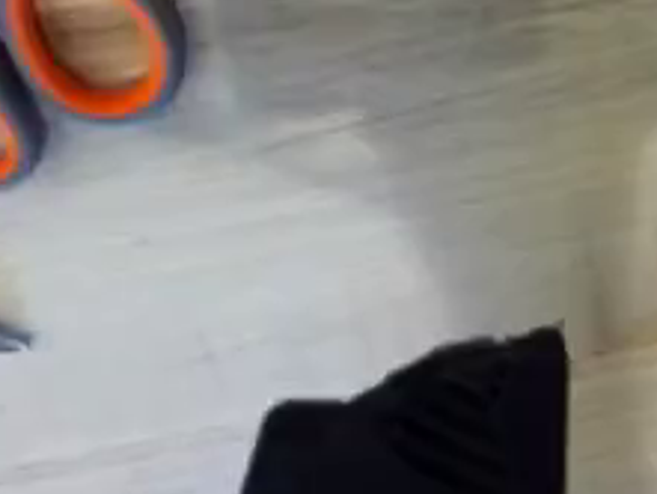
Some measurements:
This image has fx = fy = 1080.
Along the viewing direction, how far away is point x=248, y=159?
31.5 centimetres
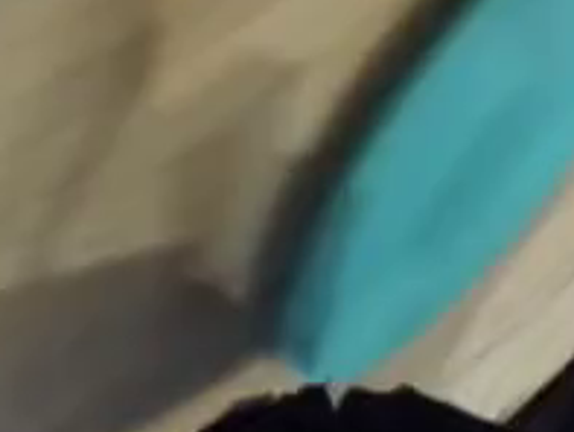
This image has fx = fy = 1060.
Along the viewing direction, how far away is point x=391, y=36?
17.2 centimetres
